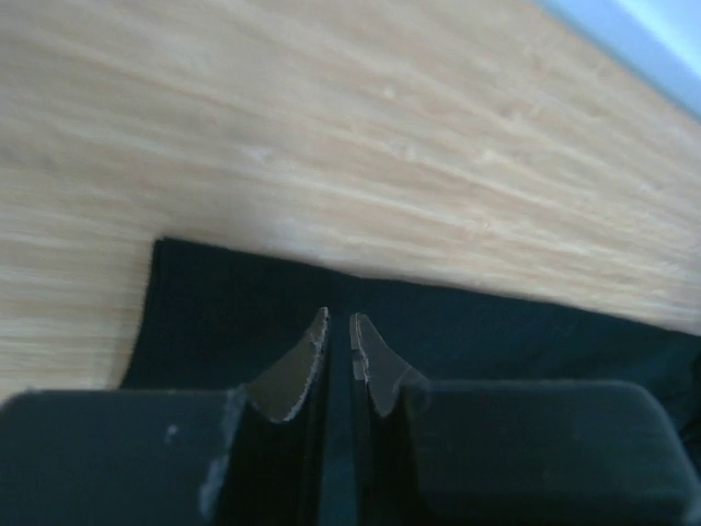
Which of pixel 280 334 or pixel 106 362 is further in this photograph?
pixel 280 334

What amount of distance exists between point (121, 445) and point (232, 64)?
14.0 centimetres

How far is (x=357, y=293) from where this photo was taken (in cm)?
18.8

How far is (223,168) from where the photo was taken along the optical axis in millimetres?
150

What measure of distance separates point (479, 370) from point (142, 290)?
0.180m

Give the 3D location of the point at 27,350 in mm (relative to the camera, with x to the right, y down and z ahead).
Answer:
(-101, 26, 132)

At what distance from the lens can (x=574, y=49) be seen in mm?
224

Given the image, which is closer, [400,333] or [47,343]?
[47,343]

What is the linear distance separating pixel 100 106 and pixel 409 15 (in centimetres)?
12.0

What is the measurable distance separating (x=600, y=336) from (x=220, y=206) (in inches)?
10.80

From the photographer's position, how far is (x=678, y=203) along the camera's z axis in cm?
31.5

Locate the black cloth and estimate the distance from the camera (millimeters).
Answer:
(219, 301), 158 millimeters

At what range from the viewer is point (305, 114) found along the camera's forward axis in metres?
0.160

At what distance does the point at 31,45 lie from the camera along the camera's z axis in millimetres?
117

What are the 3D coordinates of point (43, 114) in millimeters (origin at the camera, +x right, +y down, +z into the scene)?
(-88, -43, 121)

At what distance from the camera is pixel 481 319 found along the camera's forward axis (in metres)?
0.232

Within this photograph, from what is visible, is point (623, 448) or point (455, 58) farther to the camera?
point (455, 58)

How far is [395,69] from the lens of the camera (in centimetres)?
17.4
